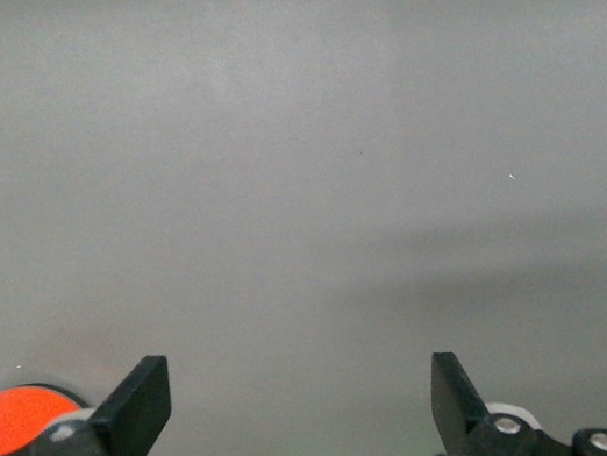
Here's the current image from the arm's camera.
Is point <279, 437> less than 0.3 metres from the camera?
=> nope
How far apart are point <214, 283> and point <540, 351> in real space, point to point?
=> 0.451 metres
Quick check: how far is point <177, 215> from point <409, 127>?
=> 0.319 metres
